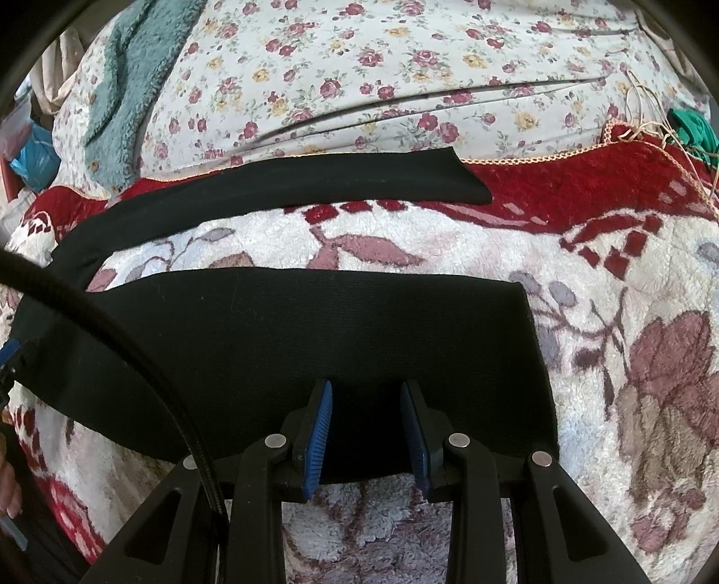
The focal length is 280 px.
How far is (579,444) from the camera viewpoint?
10.2 cm

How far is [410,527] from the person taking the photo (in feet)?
0.297

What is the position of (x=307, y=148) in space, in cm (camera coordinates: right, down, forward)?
(-6.9, -21.6, 29.8)

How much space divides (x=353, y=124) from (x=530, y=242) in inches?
9.19

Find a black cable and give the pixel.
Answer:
(135,351)

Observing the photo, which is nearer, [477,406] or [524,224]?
[477,406]

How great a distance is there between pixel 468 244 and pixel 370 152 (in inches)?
7.86

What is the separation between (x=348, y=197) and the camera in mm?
217

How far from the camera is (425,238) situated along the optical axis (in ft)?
0.605

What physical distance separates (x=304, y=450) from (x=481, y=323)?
0.104 meters

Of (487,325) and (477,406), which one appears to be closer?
(477,406)

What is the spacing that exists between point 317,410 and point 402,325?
6.1 centimetres

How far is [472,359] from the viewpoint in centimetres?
12.3

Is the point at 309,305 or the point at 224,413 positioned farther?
the point at 309,305

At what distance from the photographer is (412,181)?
0.731 feet

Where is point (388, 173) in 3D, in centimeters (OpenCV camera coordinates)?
(2.5, -13.7, 23.4)

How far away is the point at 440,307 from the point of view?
138mm

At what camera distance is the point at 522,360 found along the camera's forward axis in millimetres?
119
